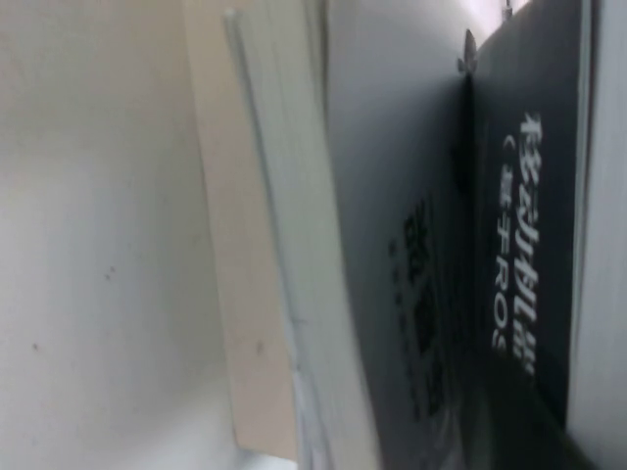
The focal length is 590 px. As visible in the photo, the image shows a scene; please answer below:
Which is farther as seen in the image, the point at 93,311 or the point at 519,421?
the point at 93,311

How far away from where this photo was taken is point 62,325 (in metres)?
0.15

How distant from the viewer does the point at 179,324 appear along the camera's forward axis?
189 millimetres

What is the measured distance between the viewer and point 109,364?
0.16 meters

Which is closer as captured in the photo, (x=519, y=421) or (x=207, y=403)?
(x=519, y=421)

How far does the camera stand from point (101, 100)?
0.16 meters

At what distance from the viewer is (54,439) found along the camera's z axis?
14.9 cm

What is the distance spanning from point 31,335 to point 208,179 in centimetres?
7.5

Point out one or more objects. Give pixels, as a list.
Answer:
- cover (519, 246)

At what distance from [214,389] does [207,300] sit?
3.1cm

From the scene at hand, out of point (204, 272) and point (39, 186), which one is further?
point (204, 272)

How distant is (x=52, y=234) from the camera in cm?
14.9

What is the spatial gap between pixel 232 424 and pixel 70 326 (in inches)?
3.12

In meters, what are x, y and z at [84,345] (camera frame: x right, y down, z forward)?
(-0.059, 0.027, 0.157)

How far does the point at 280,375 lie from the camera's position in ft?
0.65

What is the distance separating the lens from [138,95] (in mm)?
174

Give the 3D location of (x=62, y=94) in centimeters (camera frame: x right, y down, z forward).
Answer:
(-6.3, -3.8, 15.1)
